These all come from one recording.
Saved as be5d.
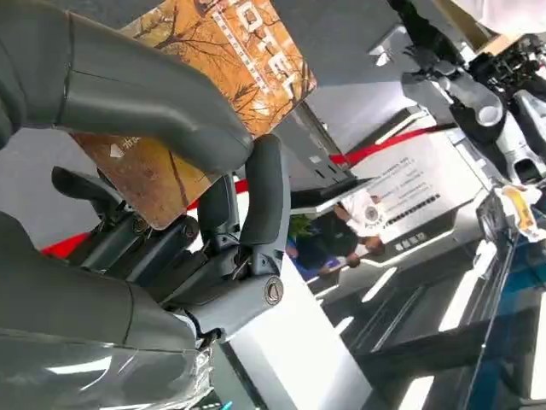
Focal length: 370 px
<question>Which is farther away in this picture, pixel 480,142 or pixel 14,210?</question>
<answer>pixel 14,210</answer>
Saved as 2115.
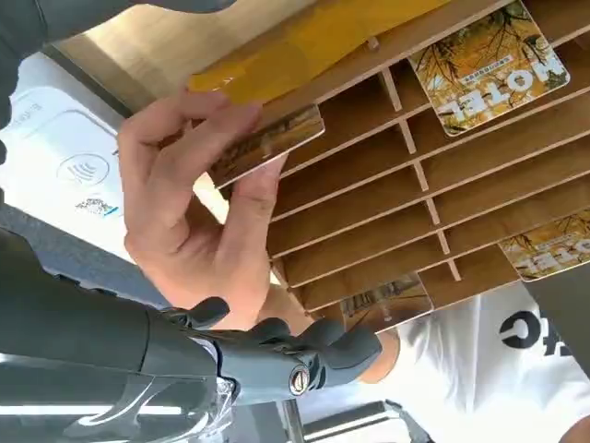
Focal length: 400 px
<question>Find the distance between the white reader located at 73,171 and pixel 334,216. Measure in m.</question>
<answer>0.16</answer>
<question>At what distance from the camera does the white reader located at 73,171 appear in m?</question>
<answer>0.24</answer>
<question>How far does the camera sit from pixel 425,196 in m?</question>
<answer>0.23</answer>
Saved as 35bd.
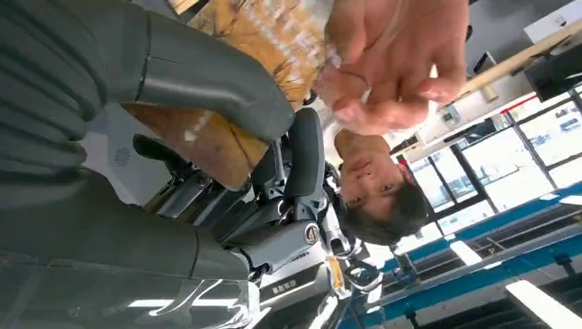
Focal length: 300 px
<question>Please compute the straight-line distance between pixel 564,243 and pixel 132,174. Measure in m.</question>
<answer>4.76</answer>
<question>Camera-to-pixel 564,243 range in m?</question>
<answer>3.62</answer>
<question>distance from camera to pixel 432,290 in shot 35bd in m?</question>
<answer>4.09</answer>
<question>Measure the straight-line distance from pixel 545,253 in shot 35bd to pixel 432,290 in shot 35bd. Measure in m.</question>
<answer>1.44</answer>
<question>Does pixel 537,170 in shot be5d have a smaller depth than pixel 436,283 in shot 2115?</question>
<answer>no</answer>
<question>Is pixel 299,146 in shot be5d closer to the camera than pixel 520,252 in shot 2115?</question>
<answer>no</answer>
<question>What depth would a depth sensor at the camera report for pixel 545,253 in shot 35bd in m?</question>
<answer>3.67</answer>
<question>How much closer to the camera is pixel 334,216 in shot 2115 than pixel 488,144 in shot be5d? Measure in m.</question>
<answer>1.49</answer>
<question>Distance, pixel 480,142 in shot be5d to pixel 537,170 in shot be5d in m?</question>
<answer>0.25</answer>
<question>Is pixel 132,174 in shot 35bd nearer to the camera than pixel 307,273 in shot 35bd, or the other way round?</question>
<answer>pixel 132,174 in shot 35bd</answer>
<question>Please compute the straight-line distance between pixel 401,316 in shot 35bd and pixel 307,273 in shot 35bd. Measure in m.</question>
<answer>3.71</answer>
